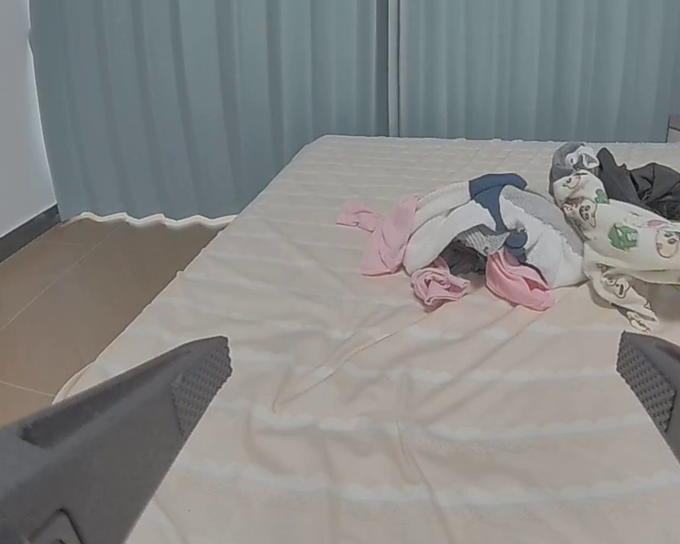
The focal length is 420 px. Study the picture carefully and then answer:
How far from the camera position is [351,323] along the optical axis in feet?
1.88

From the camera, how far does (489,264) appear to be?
0.58 m

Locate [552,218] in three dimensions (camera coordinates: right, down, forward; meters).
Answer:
(0.325, -0.070, 0.587)

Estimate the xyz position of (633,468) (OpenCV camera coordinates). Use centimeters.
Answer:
(25.4, 20.3, 32.8)

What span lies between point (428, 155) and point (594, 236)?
0.78 metres

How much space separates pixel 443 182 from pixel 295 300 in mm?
563

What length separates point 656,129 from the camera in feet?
4.96

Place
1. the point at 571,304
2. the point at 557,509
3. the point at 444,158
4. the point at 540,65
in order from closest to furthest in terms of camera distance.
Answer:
the point at 557,509, the point at 571,304, the point at 444,158, the point at 540,65

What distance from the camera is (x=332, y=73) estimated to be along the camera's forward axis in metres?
1.47

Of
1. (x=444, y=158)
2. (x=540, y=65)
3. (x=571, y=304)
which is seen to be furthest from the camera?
(x=540, y=65)

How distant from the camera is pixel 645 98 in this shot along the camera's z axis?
139.7 cm

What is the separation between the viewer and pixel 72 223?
77.28 inches

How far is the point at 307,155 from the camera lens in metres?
1.28

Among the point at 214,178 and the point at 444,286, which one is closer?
the point at 444,286

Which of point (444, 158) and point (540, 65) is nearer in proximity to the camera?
point (444, 158)

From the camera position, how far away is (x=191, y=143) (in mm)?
1698

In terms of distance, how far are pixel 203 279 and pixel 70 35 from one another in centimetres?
156.8

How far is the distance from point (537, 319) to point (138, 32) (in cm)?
175.5

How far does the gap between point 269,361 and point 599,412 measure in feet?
1.22

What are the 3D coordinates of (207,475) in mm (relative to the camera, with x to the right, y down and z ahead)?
(-124, 191, 387)

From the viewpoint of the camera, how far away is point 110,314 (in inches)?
53.19

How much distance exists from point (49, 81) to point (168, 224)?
2.790ft

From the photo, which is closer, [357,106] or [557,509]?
[557,509]
